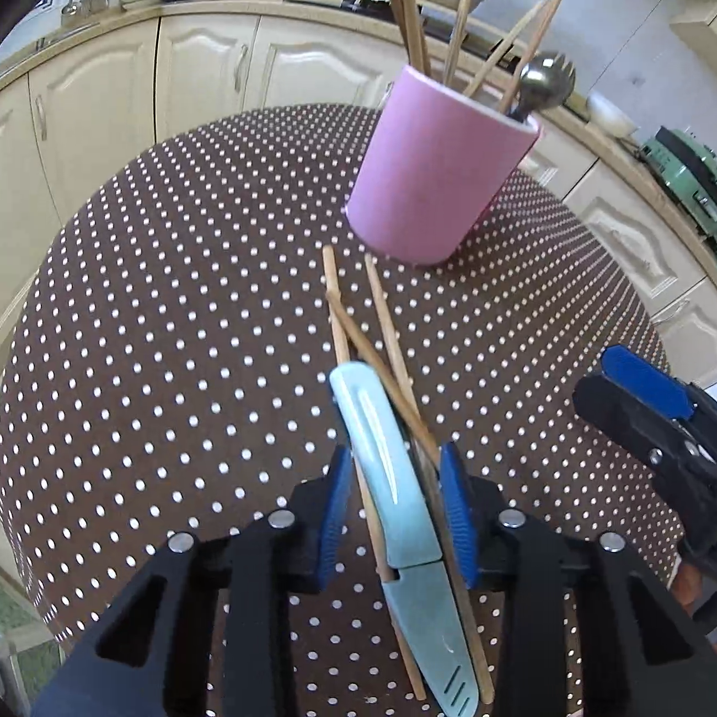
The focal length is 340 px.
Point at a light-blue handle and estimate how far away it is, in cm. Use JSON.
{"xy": [377, 442], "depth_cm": 14.8}
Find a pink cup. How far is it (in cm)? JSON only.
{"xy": [441, 153], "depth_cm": 14.1}
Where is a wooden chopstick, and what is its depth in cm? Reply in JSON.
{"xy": [401, 396], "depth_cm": 16.4}
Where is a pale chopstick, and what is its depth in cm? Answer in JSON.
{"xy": [340, 342], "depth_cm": 16.9}
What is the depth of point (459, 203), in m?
0.170
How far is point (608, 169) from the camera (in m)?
0.502
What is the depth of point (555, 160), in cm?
54.1
